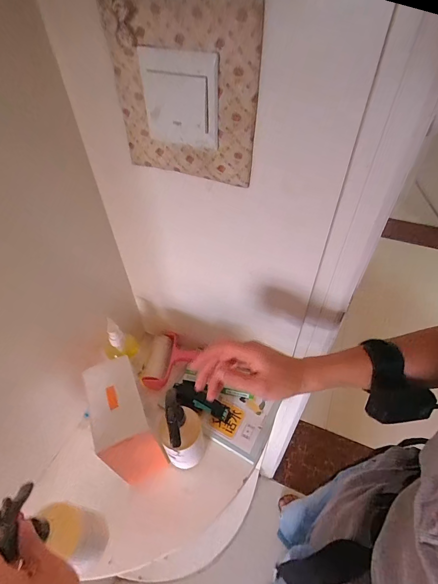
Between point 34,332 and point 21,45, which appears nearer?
point 21,45

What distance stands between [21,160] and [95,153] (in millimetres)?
195

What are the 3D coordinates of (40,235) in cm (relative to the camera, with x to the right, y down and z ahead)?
(-33.1, -10.5, 56.9)

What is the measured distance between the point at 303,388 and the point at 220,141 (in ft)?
0.945

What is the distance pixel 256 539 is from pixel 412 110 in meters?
1.294

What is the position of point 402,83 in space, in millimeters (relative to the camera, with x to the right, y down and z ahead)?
(147, -167, 245)

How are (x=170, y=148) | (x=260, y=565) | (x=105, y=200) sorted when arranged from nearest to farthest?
(x=170, y=148) < (x=105, y=200) < (x=260, y=565)

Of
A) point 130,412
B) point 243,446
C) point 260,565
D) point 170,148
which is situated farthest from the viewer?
point 260,565

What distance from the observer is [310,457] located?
1256 mm

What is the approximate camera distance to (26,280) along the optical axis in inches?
23.12

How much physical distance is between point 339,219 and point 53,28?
15.05 inches

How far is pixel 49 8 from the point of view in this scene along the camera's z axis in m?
0.319

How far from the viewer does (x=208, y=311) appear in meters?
0.577

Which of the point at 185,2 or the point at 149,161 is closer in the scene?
the point at 185,2

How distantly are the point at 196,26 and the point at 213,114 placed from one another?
6.9cm

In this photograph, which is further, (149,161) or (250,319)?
(250,319)

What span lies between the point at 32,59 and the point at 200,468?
2.196 feet

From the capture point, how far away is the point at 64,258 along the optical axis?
1.935 feet

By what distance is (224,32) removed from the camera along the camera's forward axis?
0.867 ft

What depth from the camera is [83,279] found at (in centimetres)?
60.8

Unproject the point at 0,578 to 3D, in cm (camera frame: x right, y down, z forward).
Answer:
(-17.5, 23.0, 24.5)

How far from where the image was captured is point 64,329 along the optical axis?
2.008 feet

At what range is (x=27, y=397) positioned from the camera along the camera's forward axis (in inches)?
22.47
